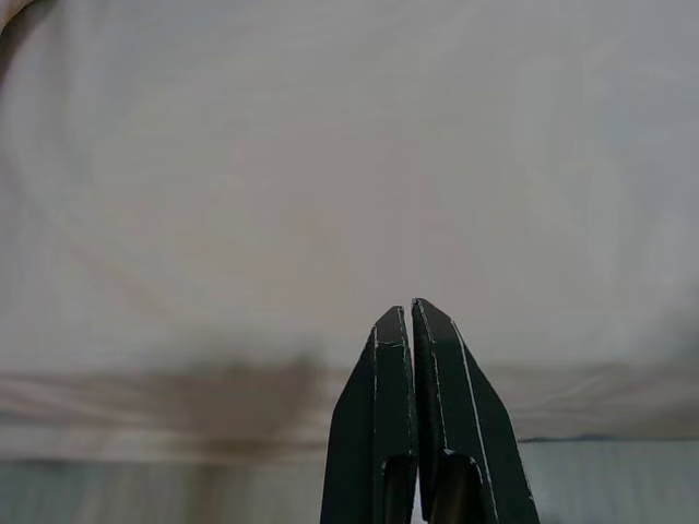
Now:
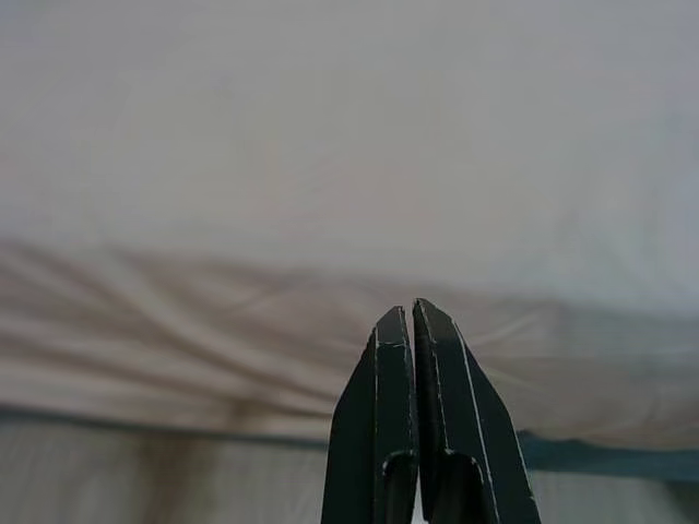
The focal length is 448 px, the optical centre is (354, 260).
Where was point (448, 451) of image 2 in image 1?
on the gripper
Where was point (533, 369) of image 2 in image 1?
[591, 409]
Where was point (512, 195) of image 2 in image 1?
[557, 261]
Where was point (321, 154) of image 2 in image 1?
[381, 248]
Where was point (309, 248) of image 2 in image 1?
hidden
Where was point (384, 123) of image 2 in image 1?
[431, 201]
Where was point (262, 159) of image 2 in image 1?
[333, 263]
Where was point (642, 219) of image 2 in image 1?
[684, 265]
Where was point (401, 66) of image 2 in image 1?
[437, 127]
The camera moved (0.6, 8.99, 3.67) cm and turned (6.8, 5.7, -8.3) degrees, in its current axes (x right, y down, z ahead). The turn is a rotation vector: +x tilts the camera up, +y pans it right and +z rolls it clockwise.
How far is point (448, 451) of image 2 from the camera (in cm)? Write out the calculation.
Same point in image 1: it moves with the camera, so can't triangulate
Estimated depth ≈ 6.7 cm
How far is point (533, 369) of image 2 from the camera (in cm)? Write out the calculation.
Same point in image 1: (591, 409)
Lens distortion: small
With the camera's turn undone = (591, 409) rotated by (-6.8, -5.7, 8.3) degrees = (520, 493)
Shift in y = 493 - 369 = 124 px
Pixels from centre = 493 - 260 = 233 px
Depth = (focal length · move down - pixels from centre · move ahead) / shift = (448 · 8.99 - 233 · 3.67) / 124 = (4027.52 - 855.11) / 124 = 3172.41 / 124 = 25.6 cm
